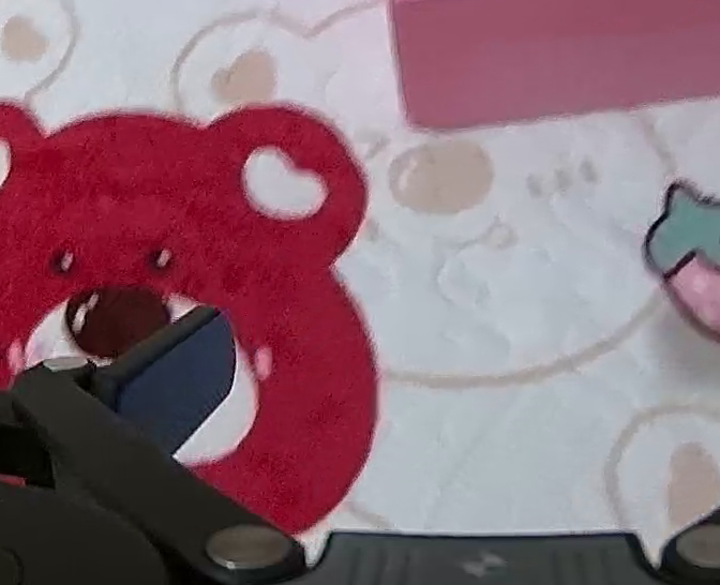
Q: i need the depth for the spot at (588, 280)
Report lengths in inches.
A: 13.6 in.
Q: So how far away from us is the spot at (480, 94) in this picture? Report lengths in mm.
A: 338 mm.
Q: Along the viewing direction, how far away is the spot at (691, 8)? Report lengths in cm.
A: 27.7 cm.
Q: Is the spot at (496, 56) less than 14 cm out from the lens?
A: Nope.
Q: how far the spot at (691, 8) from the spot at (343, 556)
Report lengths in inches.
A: 11.0 in.
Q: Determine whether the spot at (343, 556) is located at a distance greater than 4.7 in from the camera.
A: Nope.
